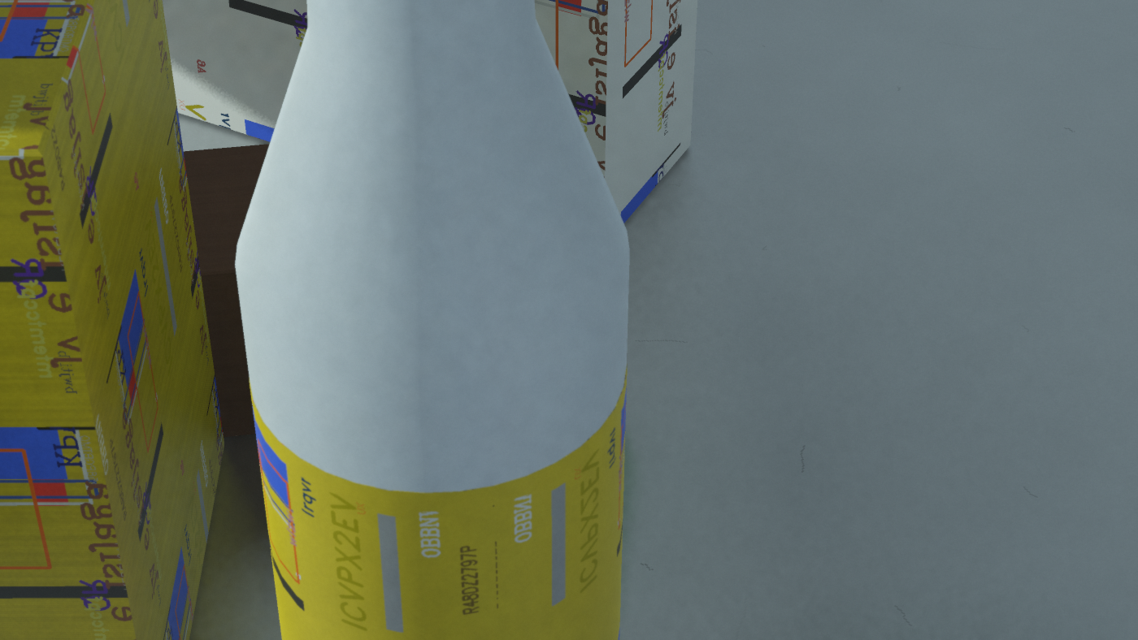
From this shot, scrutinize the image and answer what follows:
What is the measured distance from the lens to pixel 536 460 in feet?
1.000

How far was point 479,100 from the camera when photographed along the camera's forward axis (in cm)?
27.7

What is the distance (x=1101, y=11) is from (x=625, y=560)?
28.2cm

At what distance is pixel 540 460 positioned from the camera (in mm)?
305

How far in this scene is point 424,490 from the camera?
0.302 m

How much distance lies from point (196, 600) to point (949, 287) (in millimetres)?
211

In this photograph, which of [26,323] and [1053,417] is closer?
[26,323]

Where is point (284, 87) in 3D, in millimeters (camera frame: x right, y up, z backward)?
(-78, 64, -561)

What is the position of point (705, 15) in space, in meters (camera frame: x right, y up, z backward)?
(0.042, 0.094, -0.632)

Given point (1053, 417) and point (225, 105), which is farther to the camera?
point (225, 105)

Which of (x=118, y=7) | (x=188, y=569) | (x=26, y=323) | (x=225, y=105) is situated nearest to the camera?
(x=26, y=323)

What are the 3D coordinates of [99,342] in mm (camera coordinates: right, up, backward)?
(-80, -4, -347)

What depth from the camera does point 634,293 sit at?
52.5 centimetres

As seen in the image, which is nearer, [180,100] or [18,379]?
[18,379]

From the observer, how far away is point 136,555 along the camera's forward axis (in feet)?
1.235

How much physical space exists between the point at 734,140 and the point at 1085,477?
0.511 feet

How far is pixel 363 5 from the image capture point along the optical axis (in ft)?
0.881

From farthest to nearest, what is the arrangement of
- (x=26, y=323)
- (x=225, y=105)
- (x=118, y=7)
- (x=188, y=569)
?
(x=225, y=105) > (x=188, y=569) > (x=118, y=7) > (x=26, y=323)

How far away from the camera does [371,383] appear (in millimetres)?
290

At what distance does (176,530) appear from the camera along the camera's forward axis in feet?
1.369

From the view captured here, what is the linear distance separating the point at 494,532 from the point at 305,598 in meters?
0.040

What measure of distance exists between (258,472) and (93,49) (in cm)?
15.3

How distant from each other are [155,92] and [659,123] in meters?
0.185
